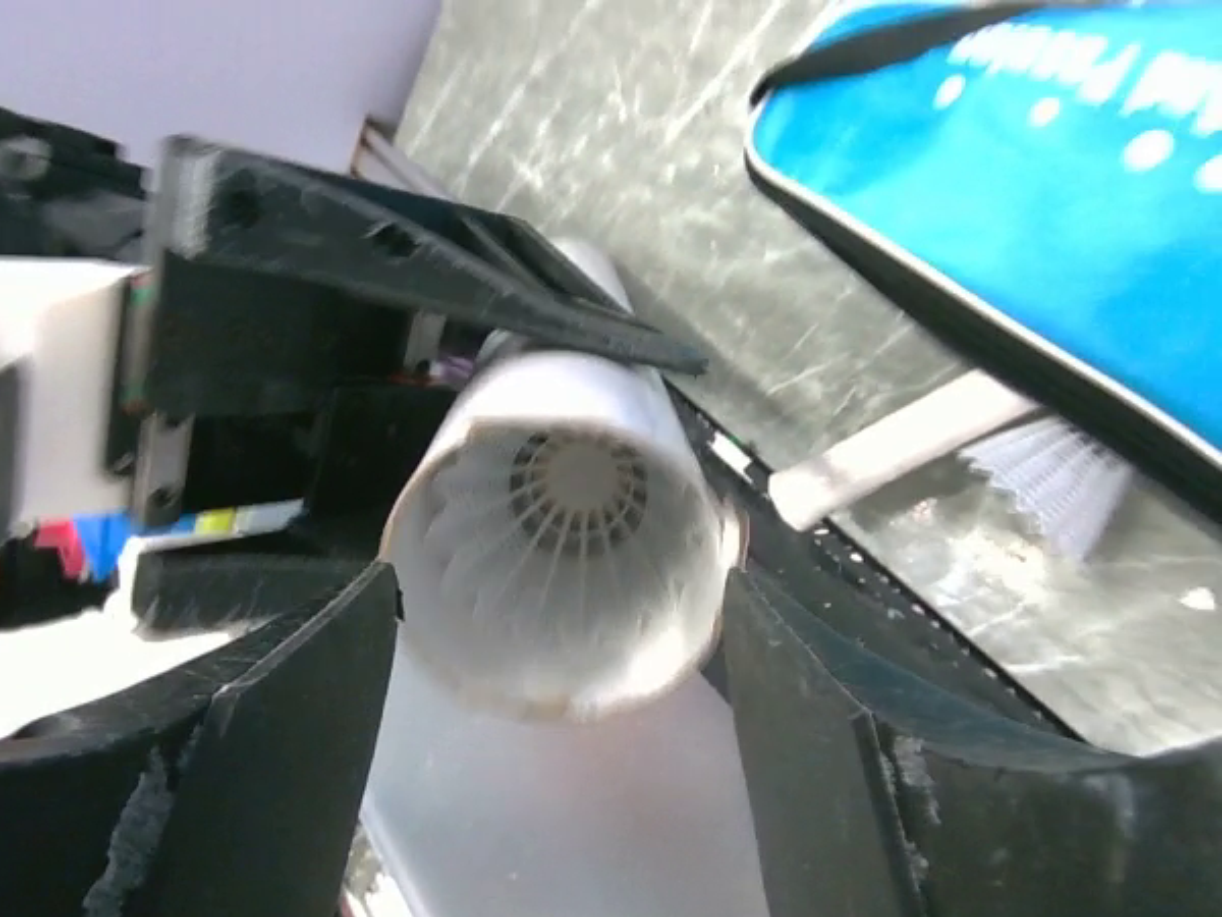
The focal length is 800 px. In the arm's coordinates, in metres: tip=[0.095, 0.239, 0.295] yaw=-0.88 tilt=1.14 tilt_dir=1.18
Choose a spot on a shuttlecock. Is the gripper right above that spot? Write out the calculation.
Shuttlecock: pixel (1066, 483)
Going straight down, the gripper lands at: (667, 577)
Offset right in the image: about 0.022 m
Offset up in the image: about 0.027 m
Image right, in the arm's axes = (cos(yaw), sin(yaw)) = (cos(-0.88), sin(-0.88)) = (0.637, -0.771)
Image up, in the arm's axes = (-sin(yaw), cos(yaw)) = (0.771, 0.637)
Move = offset right * image right + offset up * image up = 0.022 * (0.637, -0.771) + 0.027 * (0.771, 0.637) = (0.035, 0.000) m
New position = tip + move = (0.095, 0.239) + (0.035, 0.000) = (0.130, 0.239) m
Length of the move = sqrt(0.035^2 + 0.000^2) = 0.035 m
Lined up (within 0.02 m)? 0.035 >= 0.02, so no
